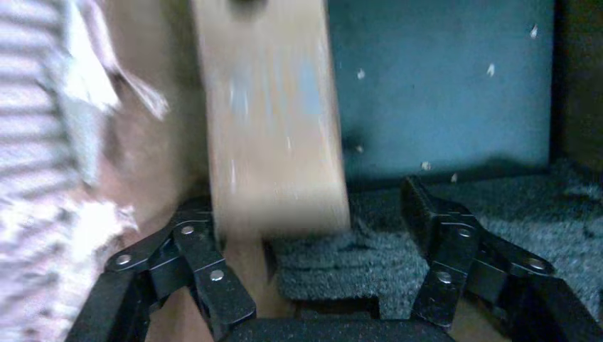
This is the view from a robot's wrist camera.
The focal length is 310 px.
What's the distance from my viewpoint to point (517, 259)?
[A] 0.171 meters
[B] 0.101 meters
[B] 0.101 meters
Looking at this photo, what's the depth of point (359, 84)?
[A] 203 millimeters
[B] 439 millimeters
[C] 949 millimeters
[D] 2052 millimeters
[A] 203 millimeters
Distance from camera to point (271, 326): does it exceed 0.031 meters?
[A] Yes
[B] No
[A] Yes
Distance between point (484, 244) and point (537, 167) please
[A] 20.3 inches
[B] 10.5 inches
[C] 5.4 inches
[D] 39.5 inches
[C] 5.4 inches
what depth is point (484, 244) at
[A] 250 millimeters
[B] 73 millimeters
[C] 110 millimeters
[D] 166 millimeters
[C] 110 millimeters
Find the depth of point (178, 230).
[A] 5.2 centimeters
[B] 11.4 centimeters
[B] 11.4 centimeters
